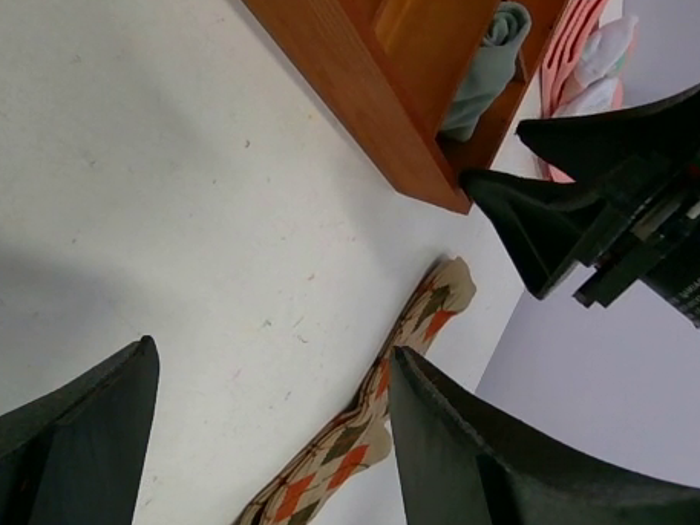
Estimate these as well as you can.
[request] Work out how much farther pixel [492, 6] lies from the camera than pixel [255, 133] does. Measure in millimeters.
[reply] 41 millimeters
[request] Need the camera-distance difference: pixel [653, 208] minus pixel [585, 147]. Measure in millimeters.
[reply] -89 millimeters
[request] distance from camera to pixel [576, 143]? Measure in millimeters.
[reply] 326 millimeters
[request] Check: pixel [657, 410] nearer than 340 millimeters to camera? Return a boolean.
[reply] False
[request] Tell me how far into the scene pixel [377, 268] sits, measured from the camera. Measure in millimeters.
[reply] 405 millimeters
